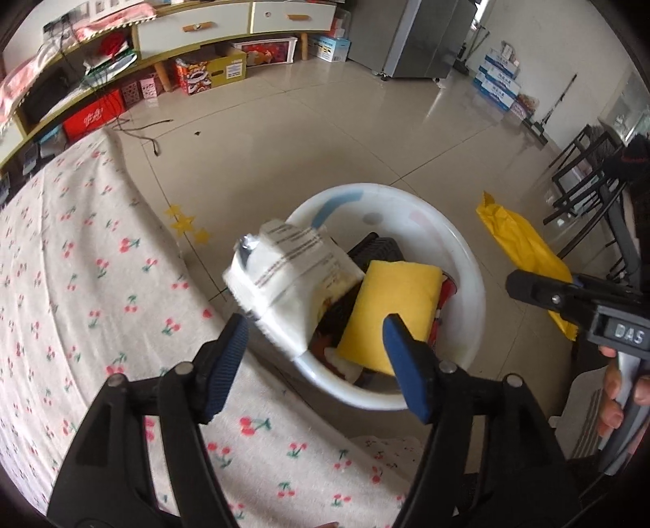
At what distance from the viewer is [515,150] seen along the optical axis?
3.840 ft

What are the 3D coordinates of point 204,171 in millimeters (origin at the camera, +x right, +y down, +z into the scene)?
(-292, -225, 597)

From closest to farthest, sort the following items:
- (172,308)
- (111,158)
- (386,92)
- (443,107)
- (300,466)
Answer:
(300,466)
(172,308)
(111,158)
(386,92)
(443,107)

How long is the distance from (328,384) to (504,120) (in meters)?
2.475

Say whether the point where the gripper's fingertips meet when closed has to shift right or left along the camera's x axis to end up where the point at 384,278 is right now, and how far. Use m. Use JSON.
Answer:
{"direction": "right", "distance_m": 0.054}

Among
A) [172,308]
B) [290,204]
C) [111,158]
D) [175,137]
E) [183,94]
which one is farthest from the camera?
[183,94]

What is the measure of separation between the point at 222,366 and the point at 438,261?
0.749 ft

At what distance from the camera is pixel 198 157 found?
0.617m

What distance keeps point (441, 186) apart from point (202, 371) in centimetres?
86.1

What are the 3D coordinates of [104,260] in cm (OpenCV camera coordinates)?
(-15.9, 0.3, 14.0)

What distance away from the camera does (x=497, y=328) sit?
21.09 inches

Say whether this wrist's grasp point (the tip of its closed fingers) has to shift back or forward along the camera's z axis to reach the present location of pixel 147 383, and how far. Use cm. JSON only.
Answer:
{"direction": "back", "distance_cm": 6.8}

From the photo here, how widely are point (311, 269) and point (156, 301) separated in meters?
0.105

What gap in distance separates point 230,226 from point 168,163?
0.307m

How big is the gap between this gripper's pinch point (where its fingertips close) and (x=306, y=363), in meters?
0.033

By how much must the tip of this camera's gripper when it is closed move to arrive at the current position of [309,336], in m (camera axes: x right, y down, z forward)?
(-0.003, 0.016, 0.019)

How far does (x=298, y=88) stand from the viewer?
0.892 metres

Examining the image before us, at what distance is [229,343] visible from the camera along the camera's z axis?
8.9cm

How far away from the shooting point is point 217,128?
27.14 inches

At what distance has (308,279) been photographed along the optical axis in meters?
0.154

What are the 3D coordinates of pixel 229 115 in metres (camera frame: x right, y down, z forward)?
(-0.291, -0.480, 0.729)

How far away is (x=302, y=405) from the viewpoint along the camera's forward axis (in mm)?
131

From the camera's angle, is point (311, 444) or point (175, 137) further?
point (175, 137)

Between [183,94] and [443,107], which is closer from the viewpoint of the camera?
[183,94]

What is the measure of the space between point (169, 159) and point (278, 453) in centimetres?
74.7

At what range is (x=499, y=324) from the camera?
0.543m

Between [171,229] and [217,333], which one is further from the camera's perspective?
[171,229]
